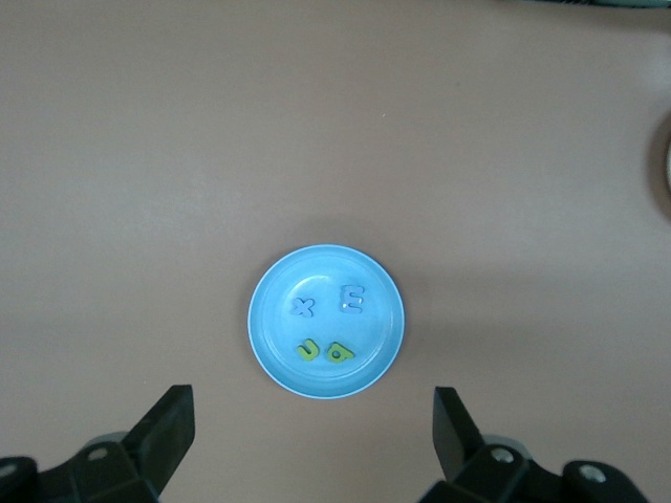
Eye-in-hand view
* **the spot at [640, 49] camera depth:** 552 mm
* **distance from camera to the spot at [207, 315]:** 538 mm
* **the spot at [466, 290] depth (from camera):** 555 mm
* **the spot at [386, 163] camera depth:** 542 mm
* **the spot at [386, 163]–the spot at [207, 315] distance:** 312 mm
